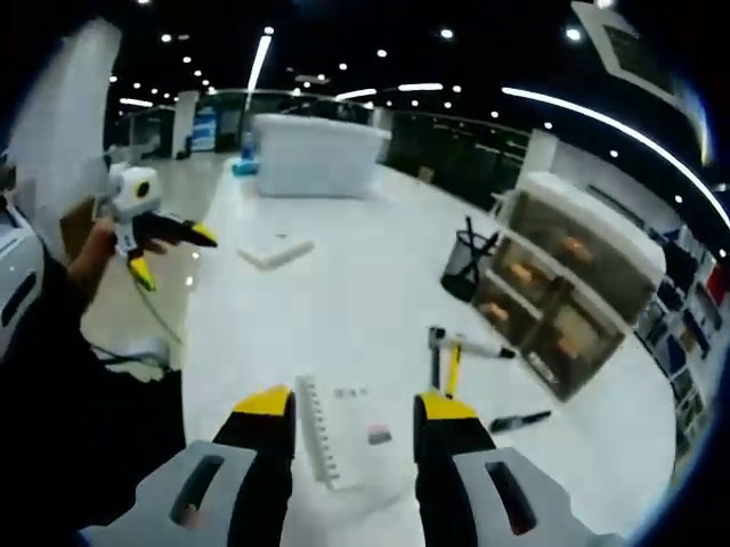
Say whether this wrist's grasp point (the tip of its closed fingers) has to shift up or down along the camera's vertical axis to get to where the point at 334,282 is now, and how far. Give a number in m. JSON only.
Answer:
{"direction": "up", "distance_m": 0.056}

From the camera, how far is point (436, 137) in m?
4.55

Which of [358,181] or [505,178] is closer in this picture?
[358,181]

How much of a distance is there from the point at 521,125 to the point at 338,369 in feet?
18.50

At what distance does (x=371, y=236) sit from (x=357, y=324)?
0.919 feet

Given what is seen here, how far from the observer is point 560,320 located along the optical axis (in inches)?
8.68

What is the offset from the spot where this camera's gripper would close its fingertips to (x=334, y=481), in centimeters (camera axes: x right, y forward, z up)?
(-2.9, 0.3, -8.9)

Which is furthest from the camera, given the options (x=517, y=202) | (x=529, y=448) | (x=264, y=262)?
(x=264, y=262)

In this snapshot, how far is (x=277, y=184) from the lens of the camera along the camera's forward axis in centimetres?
62.0

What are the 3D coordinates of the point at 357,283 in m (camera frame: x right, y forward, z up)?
(-0.002, 0.366, -0.001)

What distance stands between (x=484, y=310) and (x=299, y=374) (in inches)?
10.88

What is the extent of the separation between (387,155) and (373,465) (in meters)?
6.26

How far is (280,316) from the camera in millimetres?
278

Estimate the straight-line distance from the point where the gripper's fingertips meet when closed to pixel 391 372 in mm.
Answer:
122

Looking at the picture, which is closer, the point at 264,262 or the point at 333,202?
the point at 264,262

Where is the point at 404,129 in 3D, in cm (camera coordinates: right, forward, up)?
(108.3, 485.0, 364.1)

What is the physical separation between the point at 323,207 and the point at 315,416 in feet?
1.83

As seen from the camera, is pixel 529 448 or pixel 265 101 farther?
pixel 265 101

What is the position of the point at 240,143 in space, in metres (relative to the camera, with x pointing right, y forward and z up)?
(-3.092, 4.991, 3.636)

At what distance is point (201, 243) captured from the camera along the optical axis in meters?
0.28

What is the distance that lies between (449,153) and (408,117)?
51.95 inches

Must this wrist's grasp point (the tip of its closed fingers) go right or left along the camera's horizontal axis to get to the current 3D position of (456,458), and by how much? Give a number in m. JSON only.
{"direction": "right", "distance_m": 0.019}

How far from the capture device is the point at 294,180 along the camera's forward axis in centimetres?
63.3

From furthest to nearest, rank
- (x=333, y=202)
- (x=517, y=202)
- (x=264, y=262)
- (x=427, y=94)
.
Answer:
(x=427, y=94), (x=333, y=202), (x=264, y=262), (x=517, y=202)

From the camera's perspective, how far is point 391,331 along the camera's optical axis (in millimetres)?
293

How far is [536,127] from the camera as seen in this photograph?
10.372 ft

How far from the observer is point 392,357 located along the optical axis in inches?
10.20
